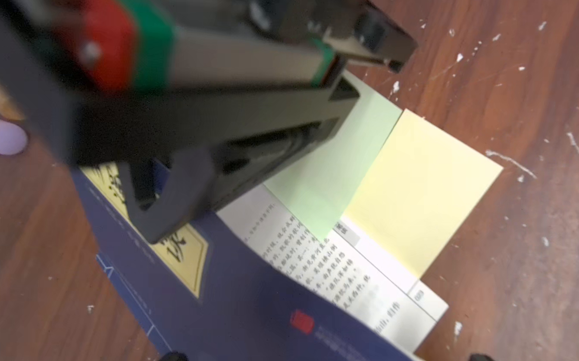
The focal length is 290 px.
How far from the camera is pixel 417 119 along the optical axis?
0.15m

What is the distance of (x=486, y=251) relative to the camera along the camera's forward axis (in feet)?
0.43

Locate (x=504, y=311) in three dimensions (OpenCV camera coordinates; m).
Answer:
(0.101, 0.058, 0.123)

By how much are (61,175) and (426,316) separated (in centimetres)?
28.9

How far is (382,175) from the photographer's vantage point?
0.16 metres

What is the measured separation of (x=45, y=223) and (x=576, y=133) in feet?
1.19

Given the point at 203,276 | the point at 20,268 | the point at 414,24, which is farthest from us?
the point at 20,268

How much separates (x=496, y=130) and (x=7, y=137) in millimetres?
361

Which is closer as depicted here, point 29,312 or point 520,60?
point 520,60

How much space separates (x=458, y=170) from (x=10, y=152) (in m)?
0.35

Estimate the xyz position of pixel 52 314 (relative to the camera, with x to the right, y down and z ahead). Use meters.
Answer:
(-0.168, 0.091, 0.232)

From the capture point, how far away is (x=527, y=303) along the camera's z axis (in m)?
0.12

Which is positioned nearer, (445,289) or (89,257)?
(445,289)

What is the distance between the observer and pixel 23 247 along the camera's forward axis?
0.26 metres

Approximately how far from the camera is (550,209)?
0.12 meters

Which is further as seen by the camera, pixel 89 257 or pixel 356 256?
pixel 89 257

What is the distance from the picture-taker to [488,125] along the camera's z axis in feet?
0.46

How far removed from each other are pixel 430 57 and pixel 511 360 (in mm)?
152

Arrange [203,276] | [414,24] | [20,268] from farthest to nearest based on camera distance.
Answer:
[20,268] > [414,24] > [203,276]

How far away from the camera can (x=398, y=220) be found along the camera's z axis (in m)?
0.15

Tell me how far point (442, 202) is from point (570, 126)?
7.1 centimetres

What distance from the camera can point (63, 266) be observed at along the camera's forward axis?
0.24 meters

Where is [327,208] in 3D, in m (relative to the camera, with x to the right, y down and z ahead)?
(0.022, 0.015, 0.160)
